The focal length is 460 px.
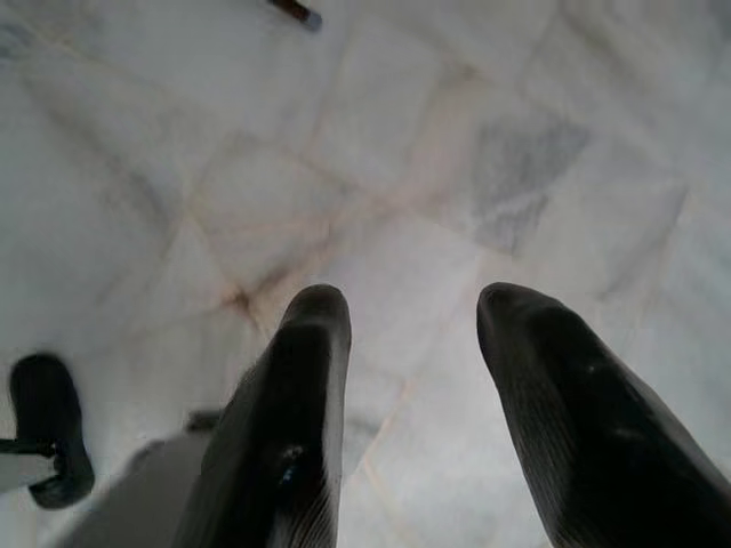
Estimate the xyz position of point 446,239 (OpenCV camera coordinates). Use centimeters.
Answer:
(11.9, -4.5, 69.1)

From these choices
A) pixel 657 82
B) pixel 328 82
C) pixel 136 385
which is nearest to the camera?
pixel 136 385

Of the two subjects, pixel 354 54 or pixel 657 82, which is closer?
pixel 354 54

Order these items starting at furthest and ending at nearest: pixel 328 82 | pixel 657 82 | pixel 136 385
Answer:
pixel 657 82 → pixel 328 82 → pixel 136 385

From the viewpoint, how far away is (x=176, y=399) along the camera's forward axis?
62.5 cm

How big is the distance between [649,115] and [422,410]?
0.646 meters

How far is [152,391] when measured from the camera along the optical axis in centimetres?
62.2

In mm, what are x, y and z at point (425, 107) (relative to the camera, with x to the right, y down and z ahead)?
(91, -249, 711)

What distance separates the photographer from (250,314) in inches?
25.50

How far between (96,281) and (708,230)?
3.155 feet

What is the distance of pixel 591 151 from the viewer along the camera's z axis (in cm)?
75.4

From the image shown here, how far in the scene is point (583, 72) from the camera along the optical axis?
2.587 ft

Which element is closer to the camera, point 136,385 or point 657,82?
point 136,385

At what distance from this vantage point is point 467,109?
72.0cm

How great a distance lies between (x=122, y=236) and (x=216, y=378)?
9.30 inches

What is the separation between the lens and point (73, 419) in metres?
0.599

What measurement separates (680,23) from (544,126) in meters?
0.381

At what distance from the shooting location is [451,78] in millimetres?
726

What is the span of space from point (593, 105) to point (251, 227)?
1.972 feet

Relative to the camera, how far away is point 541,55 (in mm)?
774

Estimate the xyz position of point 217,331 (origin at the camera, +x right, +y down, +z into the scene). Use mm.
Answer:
(-206, 87, 640)

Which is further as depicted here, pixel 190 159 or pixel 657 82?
pixel 657 82

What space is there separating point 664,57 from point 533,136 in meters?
0.339
